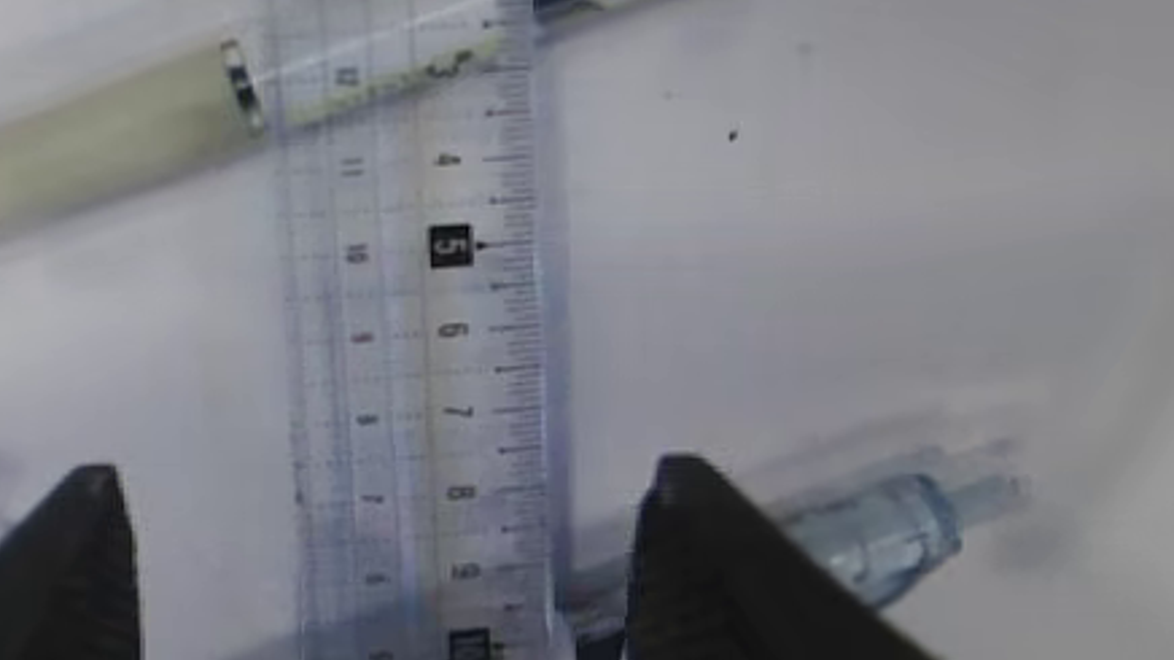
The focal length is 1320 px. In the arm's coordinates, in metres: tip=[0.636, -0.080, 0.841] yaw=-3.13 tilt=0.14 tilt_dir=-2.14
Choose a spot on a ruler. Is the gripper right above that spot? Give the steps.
Ruler: pixel (421, 303)
Going straight down, the gripper lands at: (346, 321)
Error right in the picture: about 0.009 m
Error up in the picture: about 0.002 m
Picture right, in the arm's axes = (cos(yaw), sin(yaw)) = (cos(-3.13), sin(-3.13)) = (-1.000, -0.012)
Picture up, in the arm's axes = (-sin(yaw), cos(yaw)) = (0.012, -1.000)
Move = error right * picture right + error up * picture up = 0.009 * (-1.000, -0.012) + 0.002 * (0.012, -1.000) = (-0.009, -0.002) m
Goal = tip + move = (0.636, -0.080) + (-0.009, -0.002) = (0.627, -0.082) m
Distance to move = sqrt((-0.009)^2 + (-0.002)^2) = 0.009 m
Lined up (within 0.02 m)? 0.009 < 0.02, so yes
